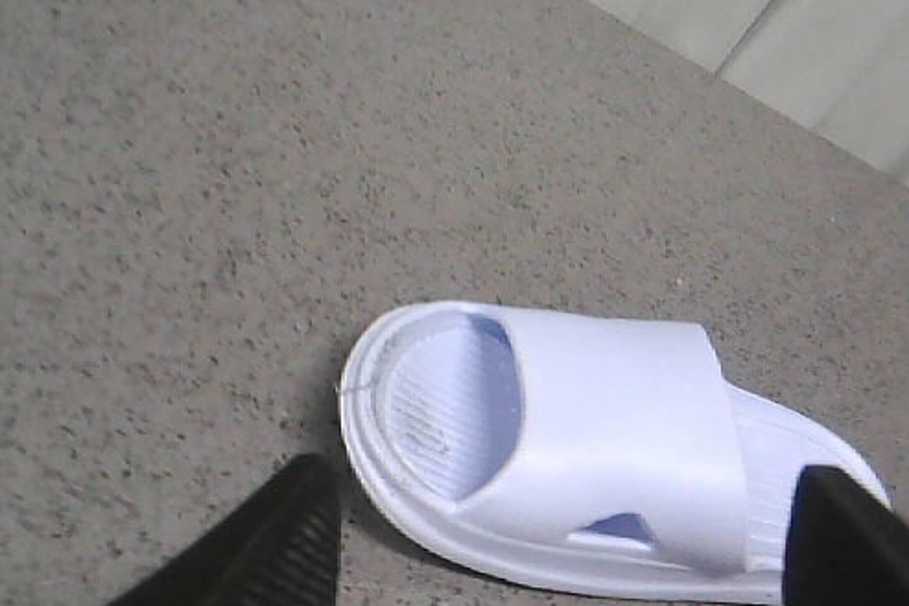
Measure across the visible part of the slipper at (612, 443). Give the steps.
Real size ≈ 9.1 cm
Edge pixels: (598, 593), (624, 322)
Apparent size = √((624 − 598)² + (593 − 322)²) = 272 px
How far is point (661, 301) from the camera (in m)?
0.43
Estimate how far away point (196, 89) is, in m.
0.34
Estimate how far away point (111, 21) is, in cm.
34.2
